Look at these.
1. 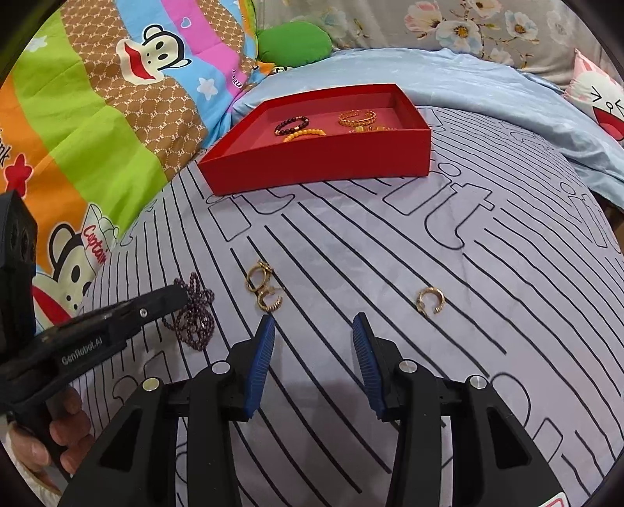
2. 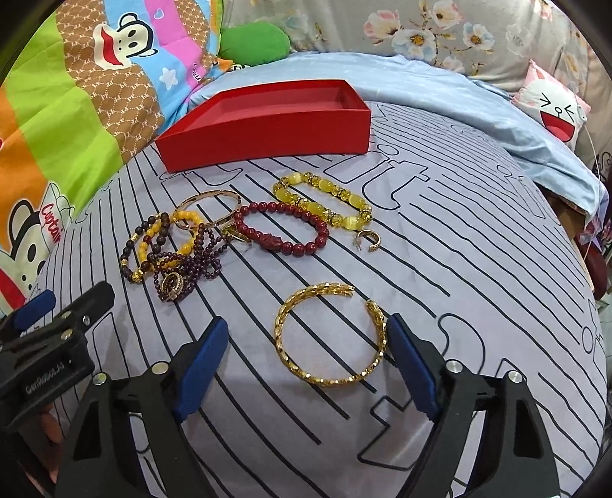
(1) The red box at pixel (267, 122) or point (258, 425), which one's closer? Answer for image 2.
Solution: point (258, 425)
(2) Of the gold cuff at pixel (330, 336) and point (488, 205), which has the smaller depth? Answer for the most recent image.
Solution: gold cuff at pixel (330, 336)
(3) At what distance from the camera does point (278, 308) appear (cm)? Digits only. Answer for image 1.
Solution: 16
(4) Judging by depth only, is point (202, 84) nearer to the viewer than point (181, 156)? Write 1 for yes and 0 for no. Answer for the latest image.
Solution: 0
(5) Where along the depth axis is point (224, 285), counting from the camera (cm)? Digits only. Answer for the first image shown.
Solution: 18
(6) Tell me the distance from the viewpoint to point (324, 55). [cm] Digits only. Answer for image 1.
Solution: 78
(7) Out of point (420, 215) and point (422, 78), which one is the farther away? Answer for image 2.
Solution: point (422, 78)
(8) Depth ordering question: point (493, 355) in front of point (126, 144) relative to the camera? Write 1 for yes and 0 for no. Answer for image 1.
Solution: 1
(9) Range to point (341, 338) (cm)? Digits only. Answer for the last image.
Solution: 12
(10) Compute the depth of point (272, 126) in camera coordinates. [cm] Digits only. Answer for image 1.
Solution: 39
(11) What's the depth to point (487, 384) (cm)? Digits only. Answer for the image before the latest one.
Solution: 6
